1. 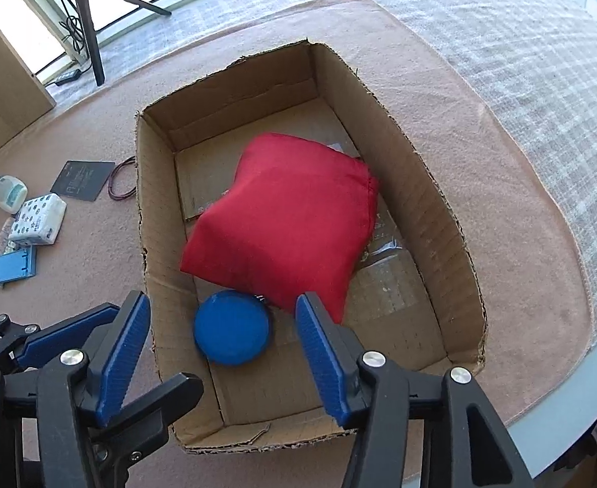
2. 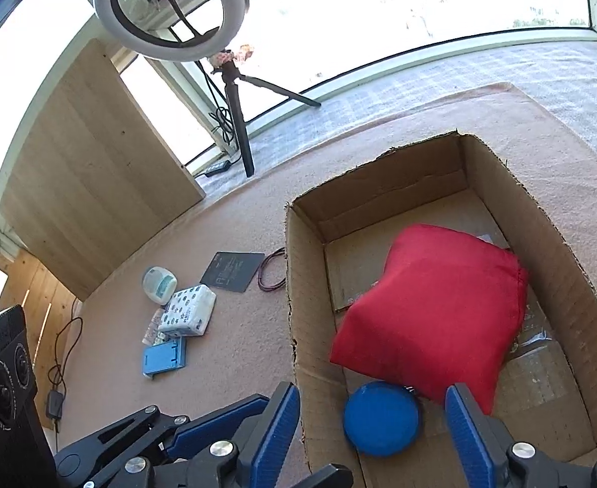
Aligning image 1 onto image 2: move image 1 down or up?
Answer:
down
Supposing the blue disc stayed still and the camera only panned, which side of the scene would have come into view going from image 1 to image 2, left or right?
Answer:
left
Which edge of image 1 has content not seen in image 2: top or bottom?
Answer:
bottom
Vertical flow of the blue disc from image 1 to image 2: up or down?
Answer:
down
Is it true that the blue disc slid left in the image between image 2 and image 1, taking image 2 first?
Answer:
yes
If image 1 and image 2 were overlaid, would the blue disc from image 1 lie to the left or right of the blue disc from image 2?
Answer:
left
